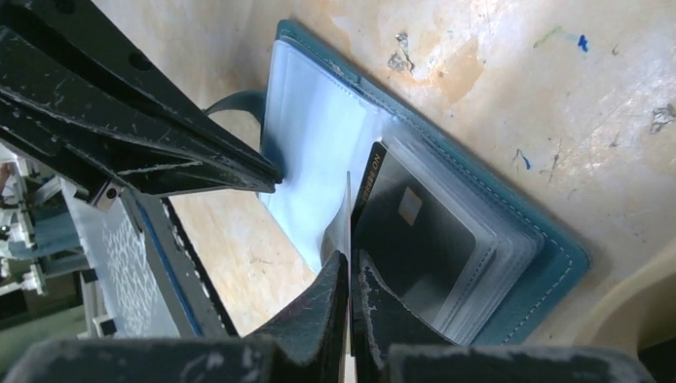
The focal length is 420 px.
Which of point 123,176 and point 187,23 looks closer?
point 123,176

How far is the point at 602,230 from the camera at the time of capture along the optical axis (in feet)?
0.349

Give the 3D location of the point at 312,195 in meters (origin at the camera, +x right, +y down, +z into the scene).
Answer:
(-0.012, 0.002, 0.195)

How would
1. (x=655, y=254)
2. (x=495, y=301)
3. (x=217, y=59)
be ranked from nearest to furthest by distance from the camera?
1. (x=655, y=254)
2. (x=495, y=301)
3. (x=217, y=59)

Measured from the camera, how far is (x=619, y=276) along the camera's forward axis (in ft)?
0.346

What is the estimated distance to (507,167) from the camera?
0.124 m

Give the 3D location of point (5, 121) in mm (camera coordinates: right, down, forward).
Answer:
(-134, -28, 177)

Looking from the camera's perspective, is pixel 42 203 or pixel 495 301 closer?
pixel 495 301

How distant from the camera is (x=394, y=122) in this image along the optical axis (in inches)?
5.76

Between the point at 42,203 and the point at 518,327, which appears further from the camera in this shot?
the point at 42,203

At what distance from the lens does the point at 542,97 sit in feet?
0.368

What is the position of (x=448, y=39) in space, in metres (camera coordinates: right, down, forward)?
(0.035, -0.048, 0.132)

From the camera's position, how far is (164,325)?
49.7 centimetres

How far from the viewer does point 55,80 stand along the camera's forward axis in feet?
0.564

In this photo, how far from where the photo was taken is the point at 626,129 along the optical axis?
0.098 m

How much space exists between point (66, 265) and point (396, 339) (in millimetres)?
3875

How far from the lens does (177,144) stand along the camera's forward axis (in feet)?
0.634

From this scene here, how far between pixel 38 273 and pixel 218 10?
11.519 ft

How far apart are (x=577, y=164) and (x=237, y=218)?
0.226m

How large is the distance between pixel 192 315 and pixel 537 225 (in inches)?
14.81

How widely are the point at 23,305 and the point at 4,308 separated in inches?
6.97

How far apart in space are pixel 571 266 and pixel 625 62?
5.3cm

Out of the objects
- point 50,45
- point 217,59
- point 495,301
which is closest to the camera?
point 495,301
